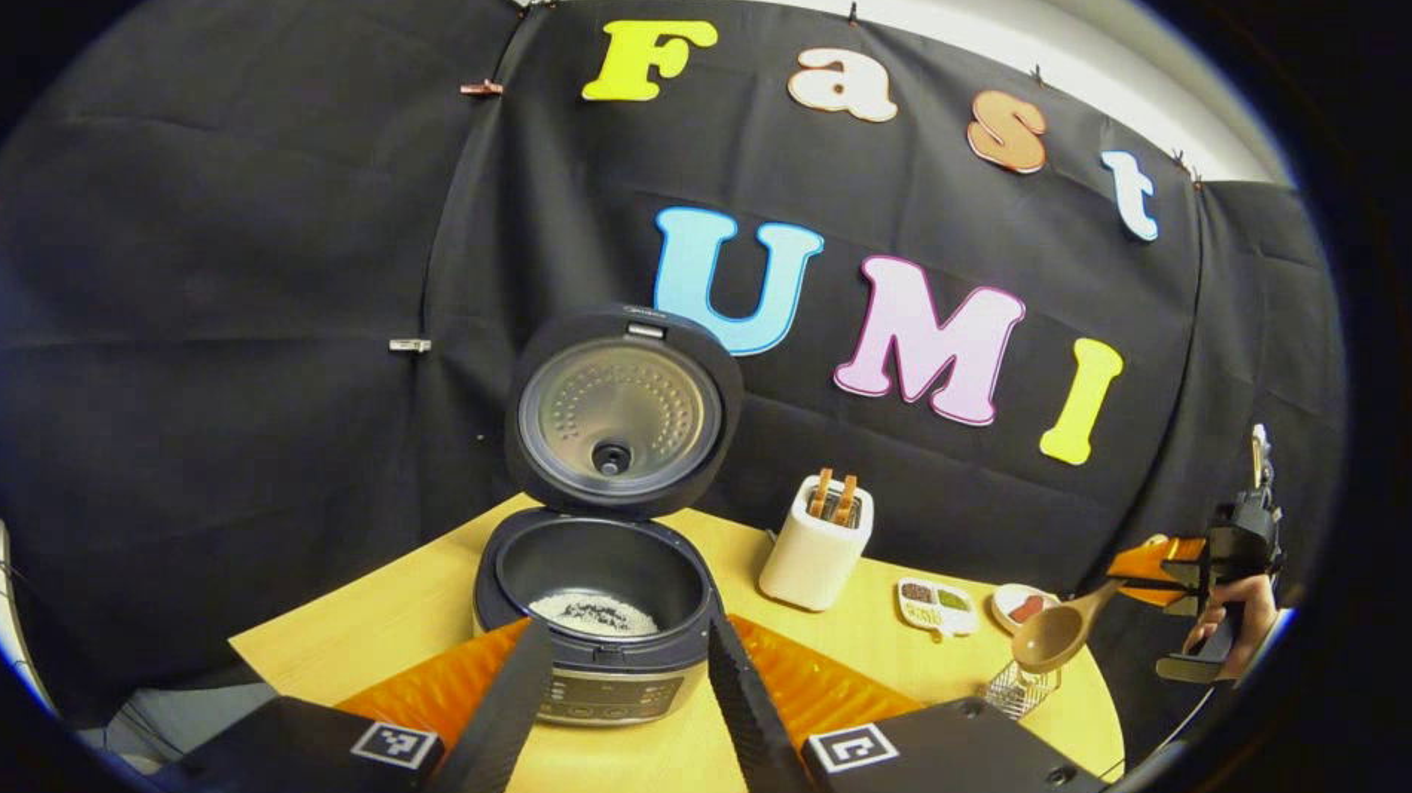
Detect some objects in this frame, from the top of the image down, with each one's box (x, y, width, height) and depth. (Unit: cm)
1. colorful letter cutout: [788, 48, 110, 74]; 72.6 cm
2. colorful letter cutout: [654, 208, 169, 148]; 90.2 cm
3. colorful letter cutout: [834, 255, 192, 171]; 81.5 cm
4. black rice cooker: [474, 304, 269, 422]; 48.9 cm
5. white divided plate: [895, 578, 83, 62]; 61.8 cm

